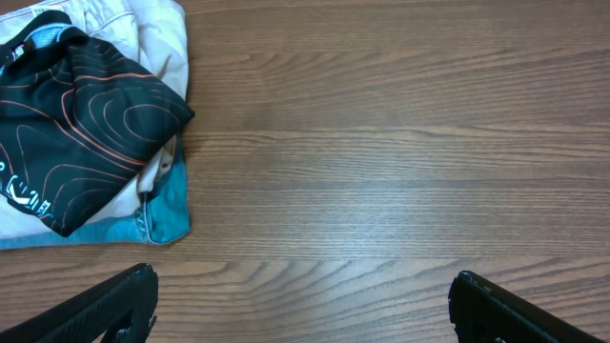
Report the distance the white garment located at column 128, row 22 lies ahead of the fingertips along the gripper's heading. -> approximately 0.302 m
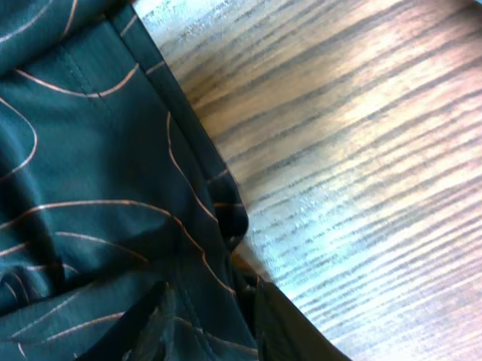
Report the distance the black garment located at column 71, row 217 lies ahead of the fingertips along the gripper's heading. -> approximately 0.025 m
